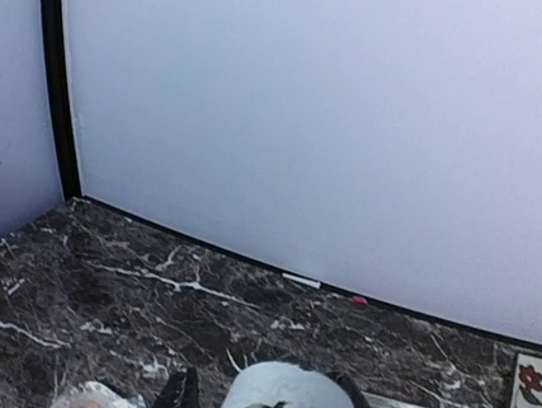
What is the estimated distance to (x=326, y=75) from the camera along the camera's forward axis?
52.6 centimetres

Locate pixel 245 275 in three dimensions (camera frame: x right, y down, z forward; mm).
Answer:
(-38, 107, 650)

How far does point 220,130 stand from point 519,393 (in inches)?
21.42

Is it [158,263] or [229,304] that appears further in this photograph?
[158,263]

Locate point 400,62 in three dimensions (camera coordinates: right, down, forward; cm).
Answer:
(15.4, -16.4, 47.8)

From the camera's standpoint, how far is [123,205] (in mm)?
809

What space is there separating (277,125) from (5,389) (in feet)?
1.605

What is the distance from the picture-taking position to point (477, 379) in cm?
47.8

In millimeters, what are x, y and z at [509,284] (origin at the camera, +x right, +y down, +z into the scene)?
(326, 114, 530)

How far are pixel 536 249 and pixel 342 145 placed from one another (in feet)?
0.970

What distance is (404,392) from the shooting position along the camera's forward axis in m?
0.469

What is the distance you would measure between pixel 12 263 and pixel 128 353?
0.282 meters

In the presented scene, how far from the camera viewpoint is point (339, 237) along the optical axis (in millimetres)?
619

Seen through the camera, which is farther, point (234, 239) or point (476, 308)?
point (234, 239)

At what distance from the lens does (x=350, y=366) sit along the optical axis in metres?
0.504

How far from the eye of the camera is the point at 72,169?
82.1 centimetres

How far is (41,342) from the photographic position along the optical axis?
1.605ft

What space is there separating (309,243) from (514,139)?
328 millimetres

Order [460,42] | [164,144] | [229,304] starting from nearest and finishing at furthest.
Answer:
[460,42]
[229,304]
[164,144]

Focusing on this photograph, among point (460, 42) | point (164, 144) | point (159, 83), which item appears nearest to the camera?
point (460, 42)

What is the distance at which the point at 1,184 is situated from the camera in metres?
0.691

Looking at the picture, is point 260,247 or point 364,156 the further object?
point 260,247

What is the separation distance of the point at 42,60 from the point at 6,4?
13.3 cm
